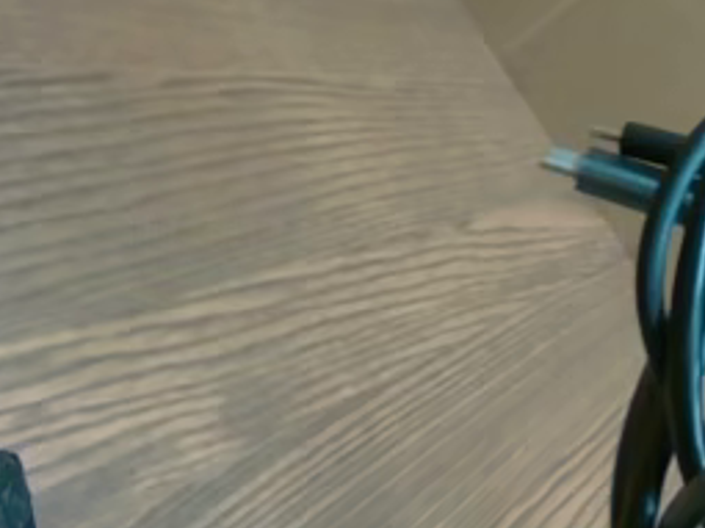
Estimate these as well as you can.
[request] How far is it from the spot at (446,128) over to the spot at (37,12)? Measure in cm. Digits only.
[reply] 33.0
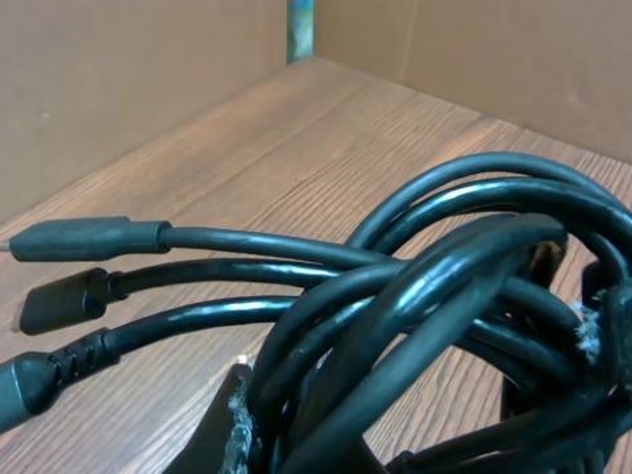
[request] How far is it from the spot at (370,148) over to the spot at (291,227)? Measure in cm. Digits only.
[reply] 21.0
